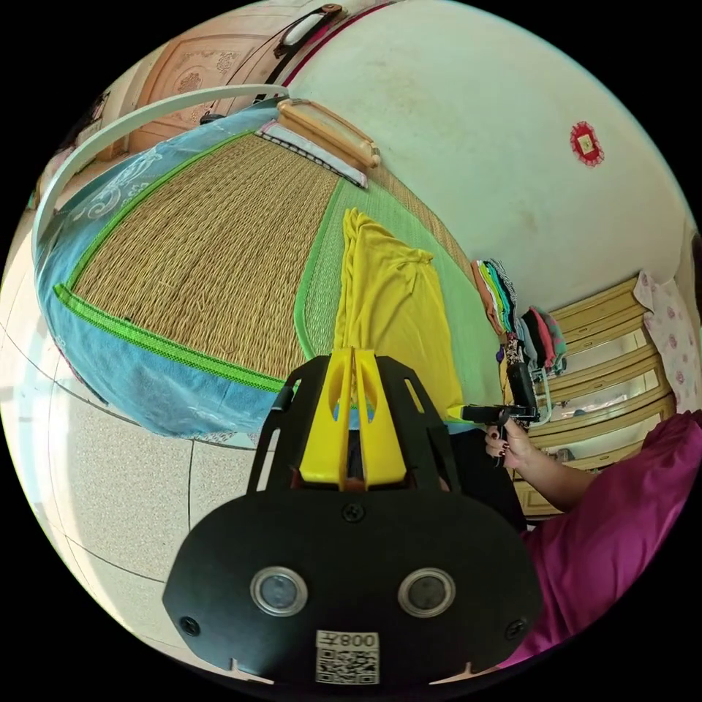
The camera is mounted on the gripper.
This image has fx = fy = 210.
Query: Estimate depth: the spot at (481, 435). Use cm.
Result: It's roughly 59.3 centimetres from the lens.
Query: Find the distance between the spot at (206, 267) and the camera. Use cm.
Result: Somewhere near 22.0 centimetres.
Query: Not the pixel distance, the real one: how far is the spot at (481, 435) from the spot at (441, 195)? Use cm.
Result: Somewhere around 127.6 centimetres.
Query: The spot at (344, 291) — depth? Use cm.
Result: Approximately 36.8 centimetres.
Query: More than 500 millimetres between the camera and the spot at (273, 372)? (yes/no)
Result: No.
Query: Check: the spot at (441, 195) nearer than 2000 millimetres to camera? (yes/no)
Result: Yes.
